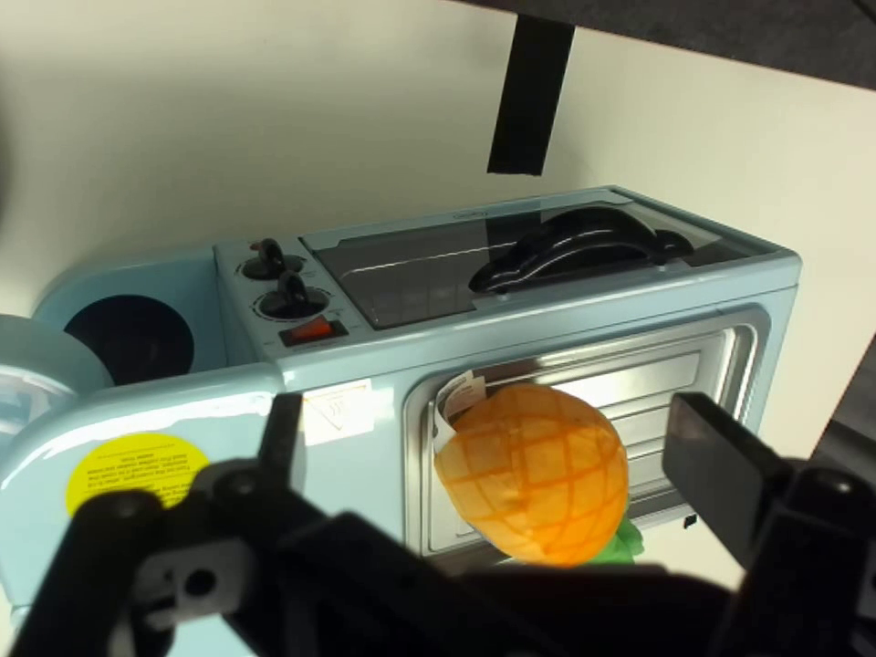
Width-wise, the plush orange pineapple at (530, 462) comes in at 90 millimeters.
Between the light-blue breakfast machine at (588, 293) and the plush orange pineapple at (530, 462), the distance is 95 millimeters.
